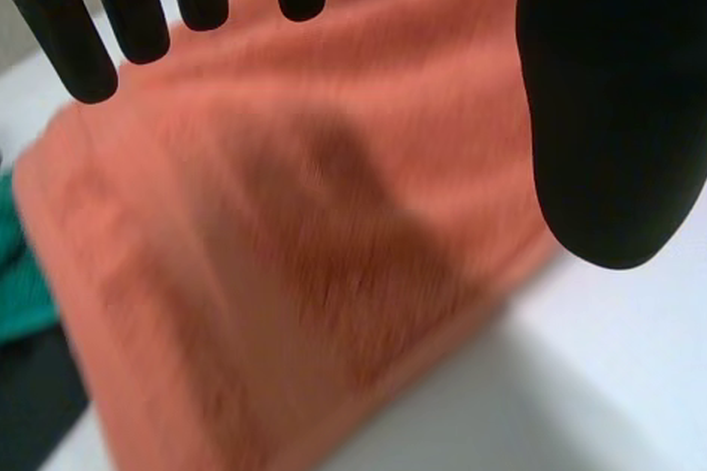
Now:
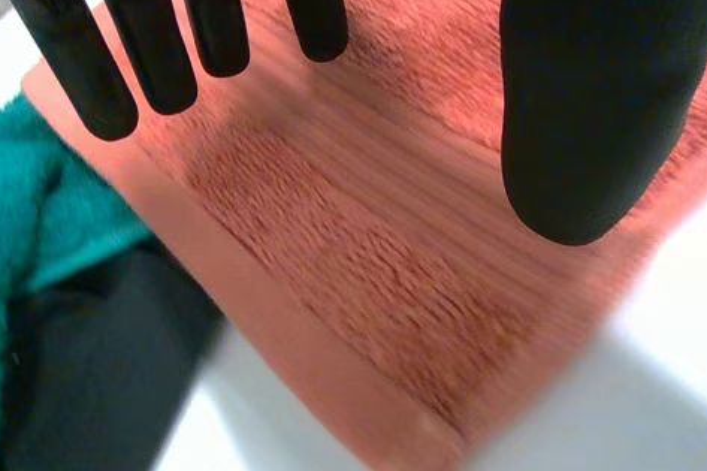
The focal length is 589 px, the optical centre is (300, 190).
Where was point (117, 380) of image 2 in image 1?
[7, 432]
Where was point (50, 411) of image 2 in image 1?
out of view
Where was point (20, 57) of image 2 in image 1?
[49, 95]
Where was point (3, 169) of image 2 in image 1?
out of view
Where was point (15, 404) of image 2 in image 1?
out of view
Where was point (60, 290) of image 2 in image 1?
out of view
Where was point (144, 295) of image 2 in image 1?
[46, 369]
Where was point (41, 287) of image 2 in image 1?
out of view
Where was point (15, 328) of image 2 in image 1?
out of view
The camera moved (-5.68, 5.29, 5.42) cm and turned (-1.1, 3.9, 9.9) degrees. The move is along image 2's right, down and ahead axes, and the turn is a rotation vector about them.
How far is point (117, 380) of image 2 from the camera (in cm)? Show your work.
Match in image 1: (7, 432)
Lens distortion: small
Without the rotation = (7, 432) rotated by (1.1, -3.9, -9.9) degrees = (5, 478)
Shift in x = 5 − 117 = -112 px
Pixels from centre = 5 − 300 = -295 px
Depth = (focal length × move right − pixels from centre × move ahead) ÷ shift = (589 × (-5.68) − (-295) × 5.42) ÷ (-112) = (-3345.52 − (-1598.9)) ÷ (-112) = -1746.62 ÷ (-112) = 15.6 cm
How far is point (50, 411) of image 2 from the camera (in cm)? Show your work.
Match in image 1: out of view, so can't triangulate
Depth ≈ 14.9 cm
